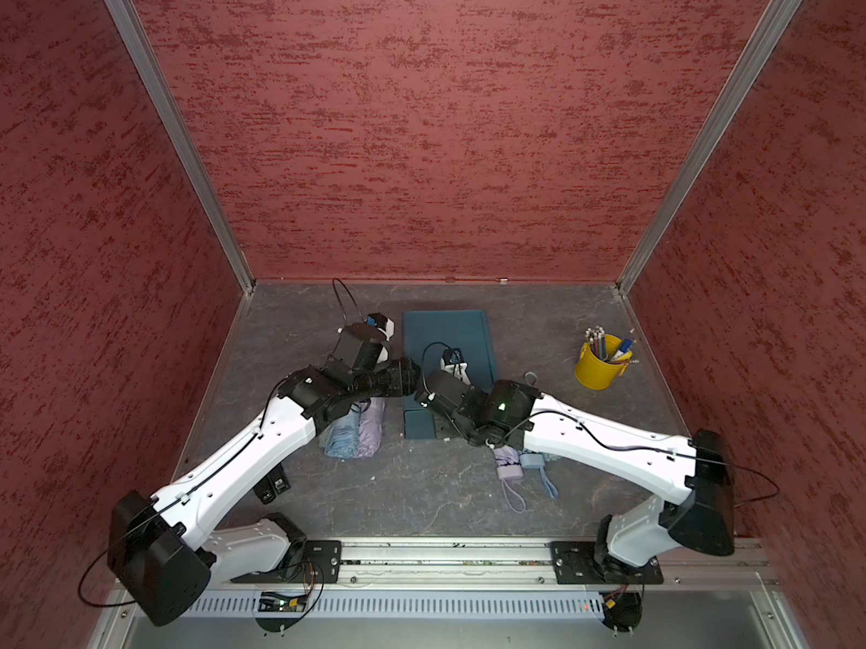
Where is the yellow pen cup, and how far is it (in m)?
(591, 371), 0.949 m
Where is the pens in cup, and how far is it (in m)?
(596, 335), 0.894 m
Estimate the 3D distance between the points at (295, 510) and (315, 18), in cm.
96.4
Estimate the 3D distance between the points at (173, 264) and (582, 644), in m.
1.720
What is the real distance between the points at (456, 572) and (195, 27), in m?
1.149
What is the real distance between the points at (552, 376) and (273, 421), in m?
0.756
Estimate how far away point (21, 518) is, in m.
0.560
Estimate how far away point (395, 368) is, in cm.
67.6
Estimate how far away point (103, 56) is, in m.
0.699
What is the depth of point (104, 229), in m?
0.699
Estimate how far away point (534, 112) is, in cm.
86.6
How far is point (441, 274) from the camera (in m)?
1.260
